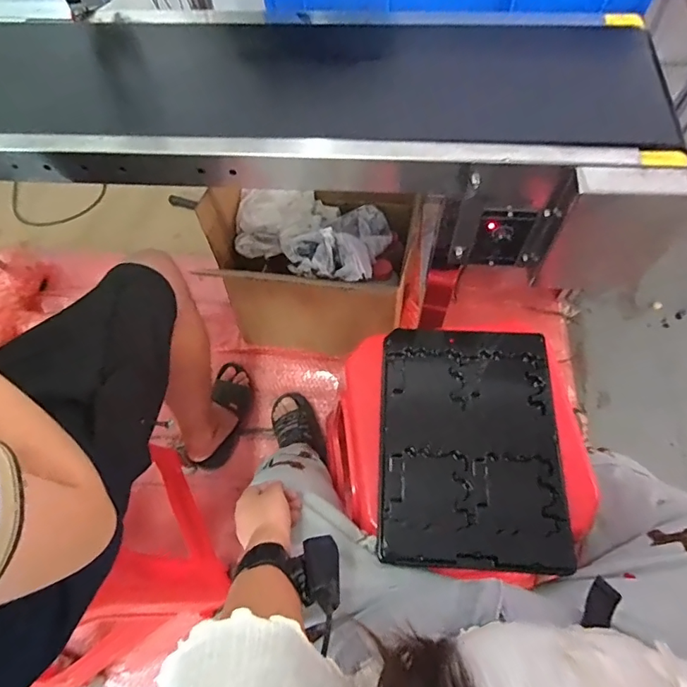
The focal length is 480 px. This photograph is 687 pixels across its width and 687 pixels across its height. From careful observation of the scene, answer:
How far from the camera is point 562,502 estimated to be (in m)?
0.551

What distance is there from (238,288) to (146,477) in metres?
0.487

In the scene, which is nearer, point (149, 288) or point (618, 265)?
point (149, 288)

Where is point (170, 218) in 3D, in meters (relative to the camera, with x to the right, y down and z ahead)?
(-0.543, -0.393, 1.490)

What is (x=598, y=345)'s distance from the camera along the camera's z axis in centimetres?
123.5

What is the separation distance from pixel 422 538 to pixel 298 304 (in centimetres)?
64.8

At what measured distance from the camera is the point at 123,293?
68.3 centimetres

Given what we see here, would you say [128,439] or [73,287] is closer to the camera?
[128,439]

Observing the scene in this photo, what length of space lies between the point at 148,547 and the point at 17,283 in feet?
2.652

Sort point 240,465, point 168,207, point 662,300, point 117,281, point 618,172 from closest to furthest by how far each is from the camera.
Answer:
1. point 618,172
2. point 117,281
3. point 240,465
4. point 662,300
5. point 168,207

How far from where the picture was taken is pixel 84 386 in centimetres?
56.6

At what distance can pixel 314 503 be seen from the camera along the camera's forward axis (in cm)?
62.3

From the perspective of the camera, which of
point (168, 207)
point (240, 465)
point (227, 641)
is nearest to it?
point (227, 641)

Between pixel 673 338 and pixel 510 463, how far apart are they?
0.965 metres

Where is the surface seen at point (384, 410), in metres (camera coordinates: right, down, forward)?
(0.052, 0.087, 0.614)

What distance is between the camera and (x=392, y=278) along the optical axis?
1.014 meters

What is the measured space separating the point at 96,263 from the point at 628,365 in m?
1.527

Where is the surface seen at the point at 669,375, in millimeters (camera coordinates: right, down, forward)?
(838, 83, 1223)

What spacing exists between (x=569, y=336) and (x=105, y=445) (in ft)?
3.630

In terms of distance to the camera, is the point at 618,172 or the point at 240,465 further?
the point at 240,465

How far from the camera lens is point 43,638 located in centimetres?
43.8

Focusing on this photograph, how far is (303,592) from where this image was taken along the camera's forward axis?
0.440 m

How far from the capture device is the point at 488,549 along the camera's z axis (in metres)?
0.530
